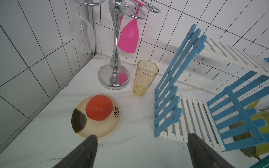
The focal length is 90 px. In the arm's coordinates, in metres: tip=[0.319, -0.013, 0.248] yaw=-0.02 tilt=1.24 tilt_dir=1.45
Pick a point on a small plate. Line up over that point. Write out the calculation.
Small plate: at (102, 129)
Spot straight below the gripper: (113, 163)
Offset right in the image ≈ -0.050 m
Offset up in the image ≈ 0.080 m
Image right, in the arm's axes = (cos(yaw), sin(yaw)) = (cos(-0.02), sin(-0.02)) = (1.000, -0.020)
Image up, in the arm's axes = (-sin(yaw), cos(yaw)) = (0.020, 1.000)
Move = offset right × image right + offset up × image up = -0.050 × (1.000, -0.020) + 0.080 × (0.020, 1.000) = (-0.048, 0.081) m
Target = tip + move = (0.319, -0.013) + (-0.048, 0.081) = (0.271, 0.068) m
Length of the move = √((-0.048)² + 0.081²) = 0.094 m
Lined up to begin with (within 0.02 m)? 0.094 ≥ 0.02, so no
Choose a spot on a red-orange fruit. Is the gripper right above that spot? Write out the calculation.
Red-orange fruit: at (99, 107)
Spot straight below the gripper: (113, 163)
Offset right in the image ≈ -0.068 m
Offset up in the image ≈ 0.117 m
Image right, in the arm's axes = (cos(yaw), sin(yaw)) = (cos(-0.02), sin(-0.02)) = (1.000, -0.020)
Image up, in the arm's axes = (-sin(yaw), cos(yaw)) = (0.020, 1.000)
Move = offset right × image right + offset up × image up = -0.068 × (1.000, -0.020) + 0.117 × (0.020, 1.000) = (-0.066, 0.118) m
Target = tip + move = (0.319, -0.013) + (-0.066, 0.118) = (0.253, 0.105) m
Length of the move = √((-0.066)² + 0.118²) = 0.135 m
Lined up (within 0.02 m)? 0.135 ≥ 0.02, so no
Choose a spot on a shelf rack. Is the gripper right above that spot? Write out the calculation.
Shelf rack: at (184, 50)
Spot straight below the gripper: (113, 163)
Offset right in the image ≈ 0.140 m
Offset up in the image ≈ 0.227 m
Image right, in the arm's axes = (cos(yaw), sin(yaw)) = (cos(-0.02), sin(-0.02)) = (1.000, -0.020)
Image up, in the arm's axes = (-sin(yaw), cos(yaw)) = (0.020, 1.000)
Move = offset right × image right + offset up × image up = 0.140 × (1.000, -0.020) + 0.227 × (0.020, 1.000) = (0.145, 0.224) m
Target = tip + move = (0.319, -0.013) + (0.145, 0.224) = (0.464, 0.211) m
Length of the move = √(0.145² + 0.224²) = 0.267 m
Lined up (within 0.02 m)? 0.267 ≥ 0.02, so no
